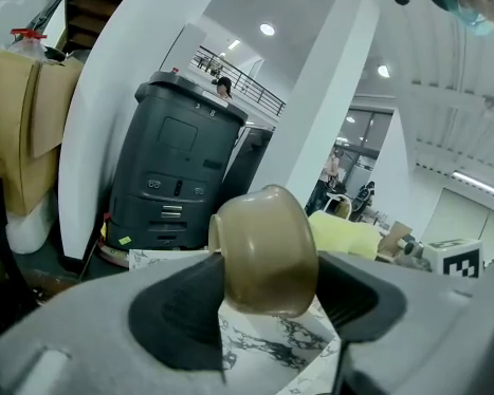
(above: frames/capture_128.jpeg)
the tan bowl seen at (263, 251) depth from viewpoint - 0.09 m.
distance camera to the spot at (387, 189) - 4.18 m.
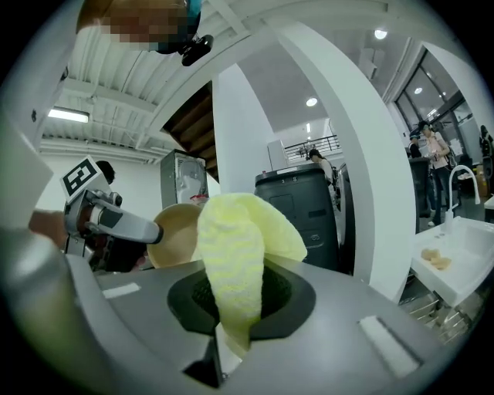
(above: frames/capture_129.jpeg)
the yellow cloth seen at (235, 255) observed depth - 0.07 m.
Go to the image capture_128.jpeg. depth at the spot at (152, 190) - 0.73 m.
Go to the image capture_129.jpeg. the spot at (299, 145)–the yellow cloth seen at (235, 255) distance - 6.67 m.
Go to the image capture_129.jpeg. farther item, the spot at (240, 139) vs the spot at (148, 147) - The spot at (148, 147).
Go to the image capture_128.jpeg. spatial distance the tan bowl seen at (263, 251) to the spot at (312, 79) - 0.86 m.
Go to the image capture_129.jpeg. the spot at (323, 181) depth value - 0.72 m.
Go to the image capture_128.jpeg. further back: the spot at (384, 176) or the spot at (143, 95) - The spot at (384, 176).
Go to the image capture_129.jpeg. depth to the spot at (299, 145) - 5.52 m.
